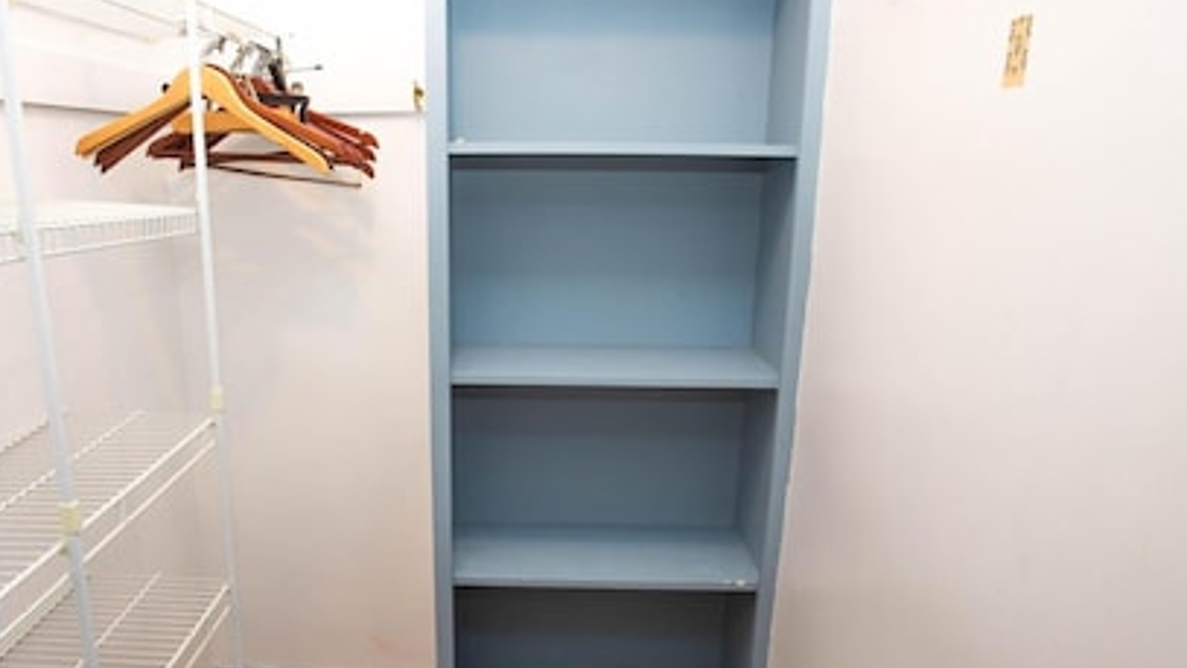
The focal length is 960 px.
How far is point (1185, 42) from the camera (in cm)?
84.0
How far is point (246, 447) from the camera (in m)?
2.085
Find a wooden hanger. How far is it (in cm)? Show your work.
Location: (258, 118)
Opposite edges: (202, 86), (333, 164)
Apparent span = sqrt((333 - 202)^2 + (164 - 86)^2) = 152 px
True span ≈ 23.9 cm
Distance = focal length * true span / apparent span = 960 * 23.9 / 152 = 150.9 cm
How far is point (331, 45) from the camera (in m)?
1.839
